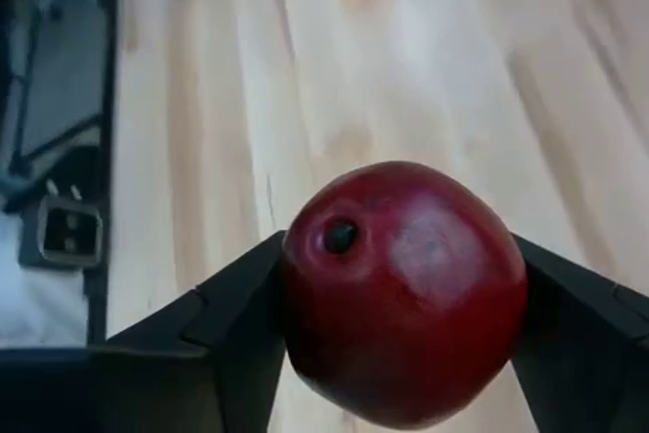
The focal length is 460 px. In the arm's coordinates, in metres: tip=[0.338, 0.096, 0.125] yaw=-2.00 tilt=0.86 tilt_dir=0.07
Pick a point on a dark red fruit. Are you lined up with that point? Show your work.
Dark red fruit: pixel (407, 282)
Where the gripper would land if lowered vertically: (399, 253)
Error right in the image ~ 0.015 m
Error up in the image ~ -0.012 m
Image right, in the arm's axes = (cos(yaw), sin(yaw)) = (cos(-2.00), sin(-2.00)) = (-0.416, -0.909)
Image up, in the arm's axes = (-sin(yaw), cos(yaw)) = (0.909, -0.416)
Move = error right * image right + error up * image up = 0.015 * (-0.416, -0.909) + (-0.012) * (0.909, -0.416) = (-0.017, -0.009) m
New position = tip + move = (0.338, 0.096) + (-0.017, -0.009) = (0.321, 0.087) m
Length of the move = sqrt((-0.017)**2 + (-0.009)**2) = 0.019 m
Lined up (within 0.02 m)? 0.019 < 0.02, so yes
